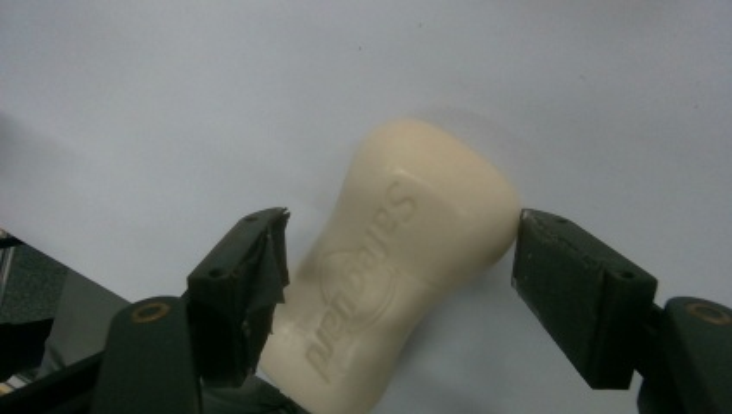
How far from the camera would you say the soap bar at pixel (397, 276) is? Answer in cm. The camera sees the soap bar at pixel (397, 276) at a depth of 10.9cm.
How far are point (458, 100) and point (477, 254) from each other? Answer in cm. The distance separating point (458, 100) and point (477, 254) is roughly 5.1cm.
At what distance from the camera does point (601, 61) appear? Answer in cm. The z-distance from the camera to point (601, 61) is 11.1cm.
Point (477, 254) is how far from the camera? Answer in cm. Point (477, 254) lies at roughly 10.4cm from the camera.
Can you estimate how far the soap bar at pixel (397, 276) is from point (694, 145)? Answer in cm. Taking depth into account, point (694, 145) and the soap bar at pixel (397, 276) are 9.5cm apart.
What's the z-distance of point (45, 121) from the camera? Answer in cm. The depth of point (45, 121) is 16.1cm.
Going by depth from the camera, is point (694, 145) the nearer one relative to point (107, 106)? Write 1 for yes and 0 for no. 1
